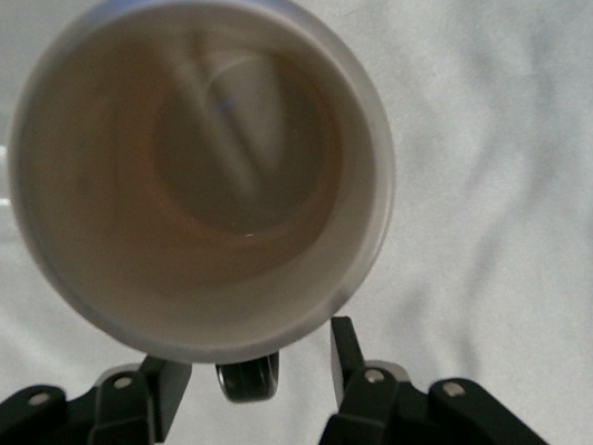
Fingertips to the cloth at x=493, y=22: how far?
[A] 55 centimeters
[B] 16 centimeters
[C] 8 centimeters
[D] 29 centimeters
B
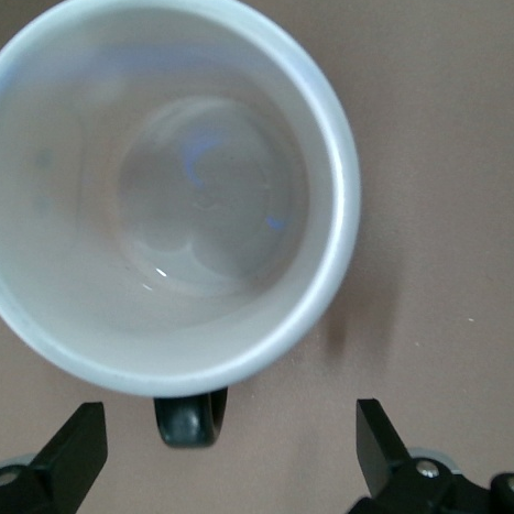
Fingertips to the cup at x=159, y=181: how far?
[A] 41 centimeters
[B] 5 centimeters
[C] 10 centimeters
[D] 20 centimeters
C
